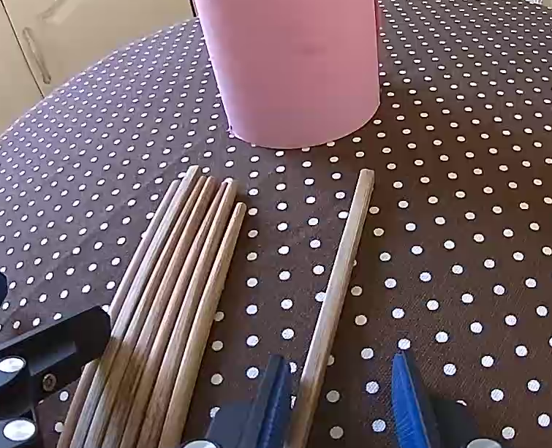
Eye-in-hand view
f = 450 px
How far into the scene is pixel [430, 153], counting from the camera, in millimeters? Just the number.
191
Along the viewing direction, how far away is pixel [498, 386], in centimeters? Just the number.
11.5
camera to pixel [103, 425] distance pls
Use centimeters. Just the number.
12.9
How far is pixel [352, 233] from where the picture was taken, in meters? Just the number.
0.164
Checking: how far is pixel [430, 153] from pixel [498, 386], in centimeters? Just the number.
11.1
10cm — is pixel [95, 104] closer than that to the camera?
no
